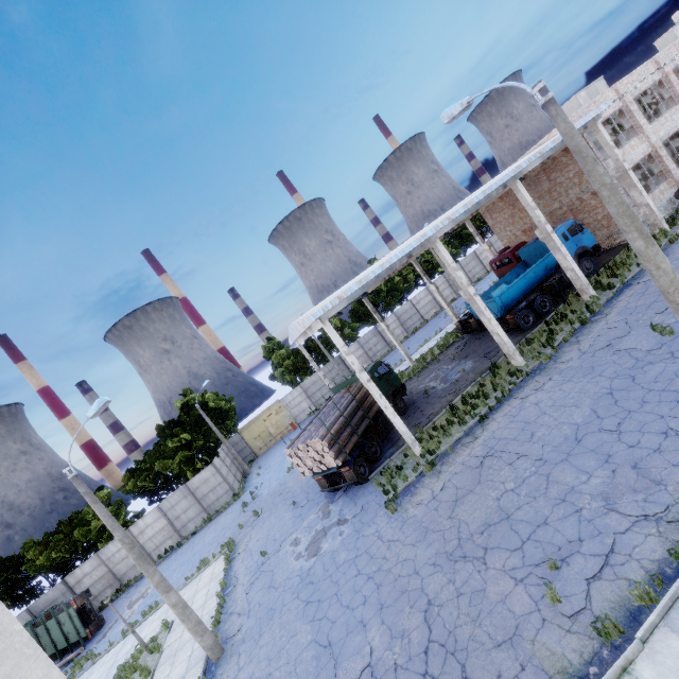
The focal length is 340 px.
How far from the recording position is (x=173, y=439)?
107 feet

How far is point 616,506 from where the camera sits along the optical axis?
26.2 feet

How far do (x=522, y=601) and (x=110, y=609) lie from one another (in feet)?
103

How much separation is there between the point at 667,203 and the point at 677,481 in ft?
76.5

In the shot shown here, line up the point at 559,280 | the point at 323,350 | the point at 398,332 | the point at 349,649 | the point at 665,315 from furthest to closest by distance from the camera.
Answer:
the point at 398,332 > the point at 323,350 > the point at 559,280 > the point at 665,315 > the point at 349,649

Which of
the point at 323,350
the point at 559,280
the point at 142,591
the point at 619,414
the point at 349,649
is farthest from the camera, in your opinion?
the point at 323,350

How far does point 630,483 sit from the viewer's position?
8.23m

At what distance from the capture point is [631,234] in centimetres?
742

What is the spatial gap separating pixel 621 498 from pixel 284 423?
116 feet

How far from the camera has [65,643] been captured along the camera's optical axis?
22.7 m

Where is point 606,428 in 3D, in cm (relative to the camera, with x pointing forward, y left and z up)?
(1017, -799, -265)

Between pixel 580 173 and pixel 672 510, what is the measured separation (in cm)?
2309

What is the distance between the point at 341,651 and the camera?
9.44 meters

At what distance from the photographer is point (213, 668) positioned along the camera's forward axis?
40.2ft

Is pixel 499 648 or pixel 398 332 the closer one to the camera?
pixel 499 648

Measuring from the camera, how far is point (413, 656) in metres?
8.06

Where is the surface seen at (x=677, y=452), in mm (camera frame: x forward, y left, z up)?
(8234, -8196, -2741)

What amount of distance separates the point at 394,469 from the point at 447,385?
7245mm

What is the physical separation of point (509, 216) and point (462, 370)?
1619 centimetres

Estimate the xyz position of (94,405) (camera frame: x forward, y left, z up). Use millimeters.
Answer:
(12367, 8908, -2415)

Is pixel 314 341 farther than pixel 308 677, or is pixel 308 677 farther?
pixel 314 341

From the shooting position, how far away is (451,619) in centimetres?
824
